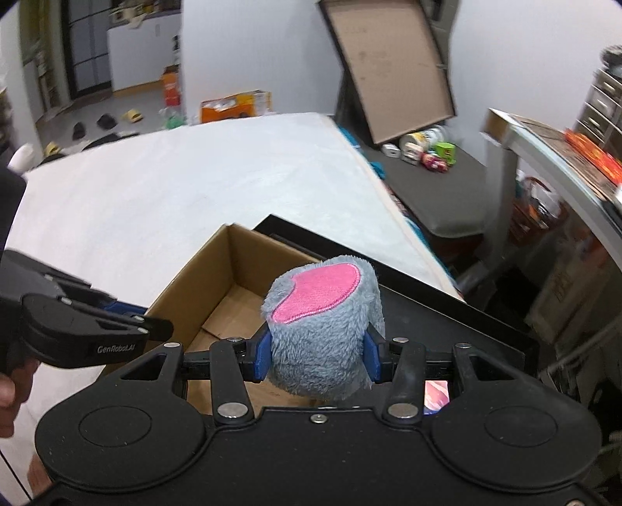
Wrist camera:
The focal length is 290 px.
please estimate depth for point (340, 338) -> Maybe 115 millimeters.
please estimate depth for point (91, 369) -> Maybe 238 millimeters.
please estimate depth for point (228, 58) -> Maybe 1196 millimeters.
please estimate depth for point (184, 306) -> Maybe 248 millimeters.
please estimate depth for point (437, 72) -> Maybe 695 millimeters.
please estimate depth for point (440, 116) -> Maybe 752 millimeters.
